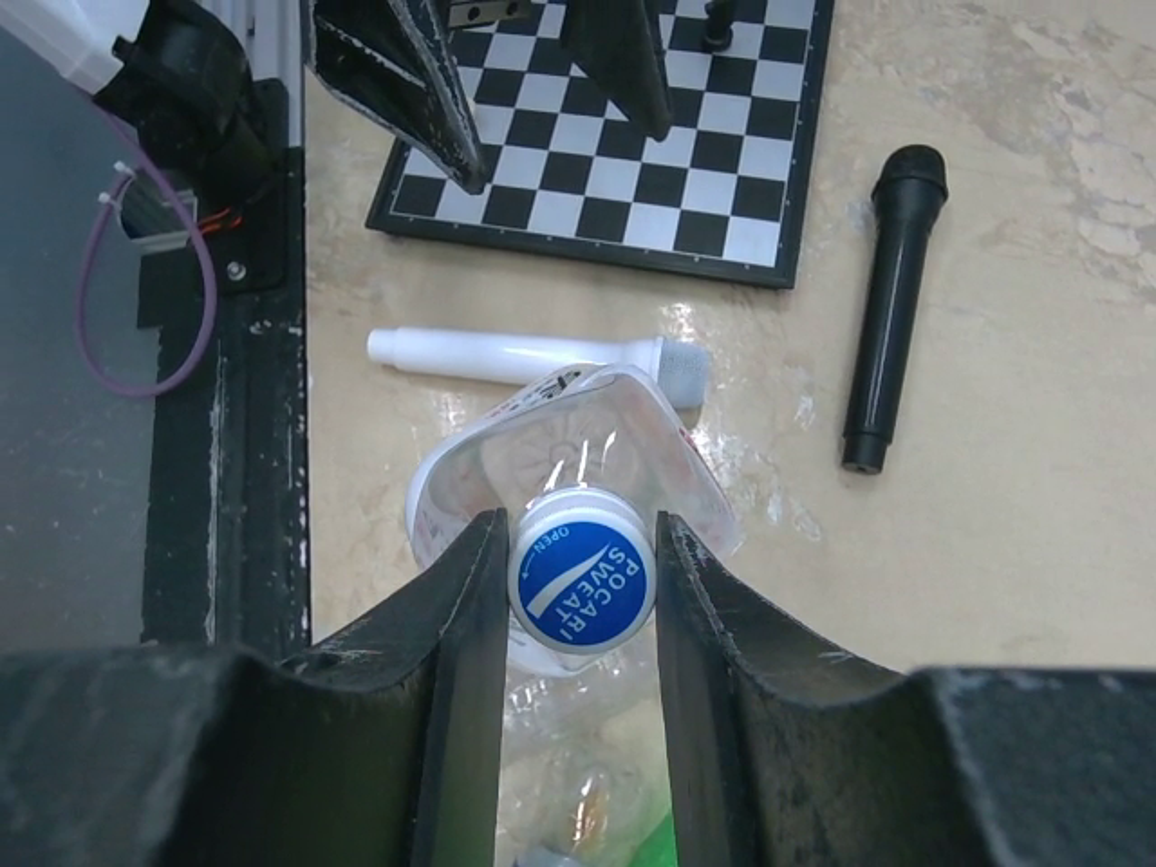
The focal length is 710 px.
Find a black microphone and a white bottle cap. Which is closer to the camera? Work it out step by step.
Black microphone: pixel (909, 197), depth ≈ 47.3 cm
White bottle cap: pixel (584, 577), depth ≈ 12.7 cm
Comparison: 12.7 < 47.3
Closer to the camera: white bottle cap
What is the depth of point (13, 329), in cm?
53.8
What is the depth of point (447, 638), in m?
0.083
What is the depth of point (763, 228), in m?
0.498
